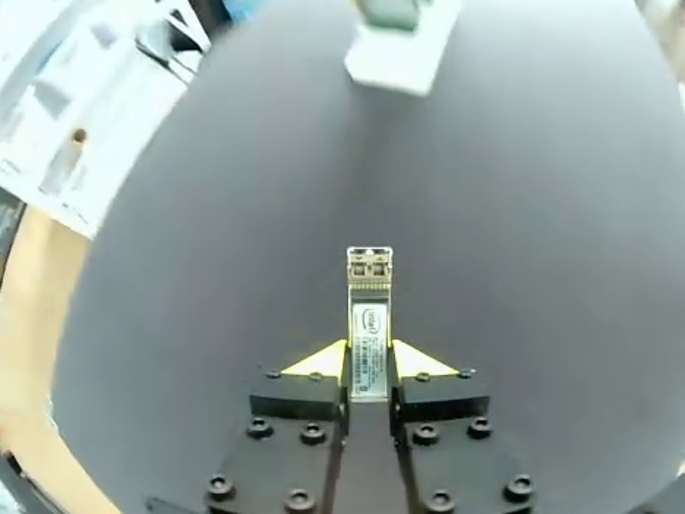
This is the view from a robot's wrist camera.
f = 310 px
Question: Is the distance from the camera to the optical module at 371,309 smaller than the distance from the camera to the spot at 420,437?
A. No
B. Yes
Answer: A

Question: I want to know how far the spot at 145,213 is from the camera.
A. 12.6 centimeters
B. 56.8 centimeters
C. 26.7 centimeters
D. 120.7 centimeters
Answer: C

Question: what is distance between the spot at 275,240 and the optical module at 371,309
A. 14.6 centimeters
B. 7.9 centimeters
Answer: A

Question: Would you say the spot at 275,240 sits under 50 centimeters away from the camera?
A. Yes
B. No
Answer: A

